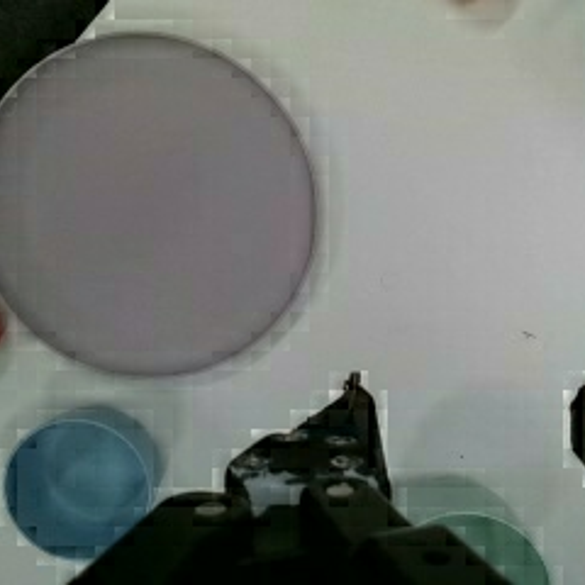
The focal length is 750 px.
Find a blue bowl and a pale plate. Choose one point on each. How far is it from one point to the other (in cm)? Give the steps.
Blue bowl: at (74, 481), depth ~ 49.7 cm
Pale plate: at (145, 201), depth ~ 49.5 cm
Gap in the image plane ~ 19.1 cm
Depth gap = 49.7 - 49.5 = 0.2 cm
Straight-line distance = sqrt(gap in the image plane**2 + depth gap**2) = sqrt(19.1**2 + 0.2**2) = 19.1 cm
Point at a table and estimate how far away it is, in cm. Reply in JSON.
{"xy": [486, 196], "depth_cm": 51.0}
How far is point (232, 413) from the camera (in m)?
0.499
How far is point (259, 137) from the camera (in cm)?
50.2
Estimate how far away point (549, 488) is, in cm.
49.8
